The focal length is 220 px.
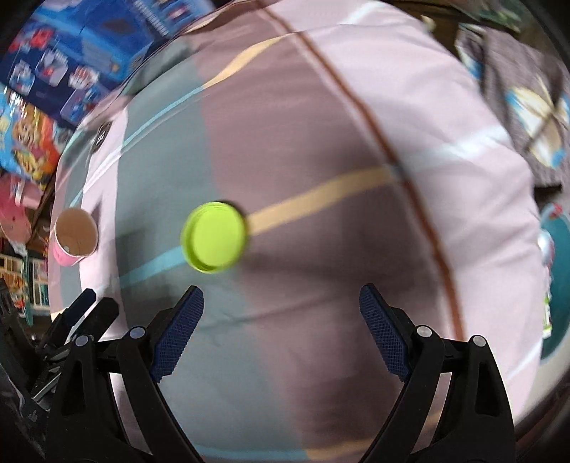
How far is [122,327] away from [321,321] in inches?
8.81

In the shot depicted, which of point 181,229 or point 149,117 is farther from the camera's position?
point 149,117

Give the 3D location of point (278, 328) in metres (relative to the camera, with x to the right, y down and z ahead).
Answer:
(-0.002, 0.070, 0.143)

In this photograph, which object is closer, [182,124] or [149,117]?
[182,124]

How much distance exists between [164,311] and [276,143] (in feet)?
0.493

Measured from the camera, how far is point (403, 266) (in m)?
0.127

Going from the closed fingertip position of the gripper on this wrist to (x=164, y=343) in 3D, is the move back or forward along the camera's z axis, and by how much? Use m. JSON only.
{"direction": "back", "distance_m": 0.062}

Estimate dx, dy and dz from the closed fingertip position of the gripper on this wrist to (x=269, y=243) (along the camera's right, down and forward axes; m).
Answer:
(-0.010, -0.026, 0.030)

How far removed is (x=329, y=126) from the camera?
16.4cm

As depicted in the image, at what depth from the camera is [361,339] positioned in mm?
126

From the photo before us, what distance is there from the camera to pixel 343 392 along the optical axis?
0.393ft

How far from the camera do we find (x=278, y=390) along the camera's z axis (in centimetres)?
13.2

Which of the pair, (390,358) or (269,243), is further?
(269,243)

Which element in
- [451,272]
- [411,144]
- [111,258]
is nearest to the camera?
[451,272]

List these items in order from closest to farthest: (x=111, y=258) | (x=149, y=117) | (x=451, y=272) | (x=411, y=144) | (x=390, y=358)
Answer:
1. (x=390, y=358)
2. (x=451, y=272)
3. (x=411, y=144)
4. (x=111, y=258)
5. (x=149, y=117)

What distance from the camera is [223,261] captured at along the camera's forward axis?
0.164 m

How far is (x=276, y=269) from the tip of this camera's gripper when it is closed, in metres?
0.026

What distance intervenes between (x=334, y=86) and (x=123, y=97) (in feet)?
1.201

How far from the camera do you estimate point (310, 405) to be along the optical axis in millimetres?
123

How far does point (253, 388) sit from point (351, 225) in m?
0.145

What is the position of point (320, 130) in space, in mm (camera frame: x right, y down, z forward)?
(32, -81, 165)

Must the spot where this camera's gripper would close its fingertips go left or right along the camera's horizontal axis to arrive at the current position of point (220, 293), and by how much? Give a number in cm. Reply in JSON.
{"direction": "left", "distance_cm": 4.9}

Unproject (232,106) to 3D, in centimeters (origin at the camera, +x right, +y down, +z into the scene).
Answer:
(-5.1, -12.9, 20.1)

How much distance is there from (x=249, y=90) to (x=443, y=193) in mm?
209

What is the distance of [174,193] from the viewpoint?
19.6 centimetres

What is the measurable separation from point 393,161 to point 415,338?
0.126 metres

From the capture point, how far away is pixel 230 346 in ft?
0.492
